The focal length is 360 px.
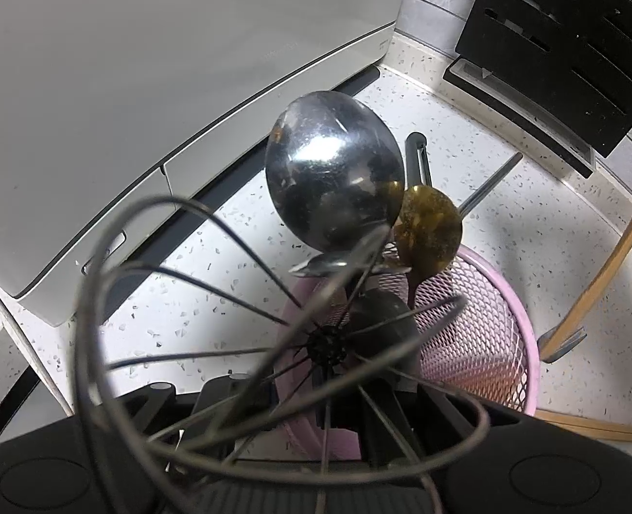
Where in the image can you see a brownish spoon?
[429,229]

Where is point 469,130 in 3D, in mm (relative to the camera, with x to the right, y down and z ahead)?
(151, -125, 322)

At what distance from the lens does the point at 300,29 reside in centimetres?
19.0

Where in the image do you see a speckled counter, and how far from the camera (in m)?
[190,318], 0.195 m

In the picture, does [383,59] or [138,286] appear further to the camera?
[383,59]

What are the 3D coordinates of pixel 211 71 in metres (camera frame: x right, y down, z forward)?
(-0.049, -0.089, 0.154)

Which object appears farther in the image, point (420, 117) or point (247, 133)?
point (420, 117)

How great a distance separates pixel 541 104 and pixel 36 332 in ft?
1.335

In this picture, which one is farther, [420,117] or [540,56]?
[420,117]

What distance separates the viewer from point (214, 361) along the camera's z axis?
0.610 feet

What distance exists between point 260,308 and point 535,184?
0.915 ft

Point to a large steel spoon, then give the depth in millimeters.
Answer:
[334,168], 94 millimeters

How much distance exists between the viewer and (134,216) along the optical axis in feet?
0.514

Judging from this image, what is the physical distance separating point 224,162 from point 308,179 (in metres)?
0.138

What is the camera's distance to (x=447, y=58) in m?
0.310

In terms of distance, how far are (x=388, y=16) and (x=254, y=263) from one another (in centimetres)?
25.3

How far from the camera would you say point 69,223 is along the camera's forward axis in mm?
130

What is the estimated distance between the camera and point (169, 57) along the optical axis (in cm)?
12.5

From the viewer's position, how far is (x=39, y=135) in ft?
0.305

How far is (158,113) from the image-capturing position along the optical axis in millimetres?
142

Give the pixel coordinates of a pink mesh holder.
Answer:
[494,333]
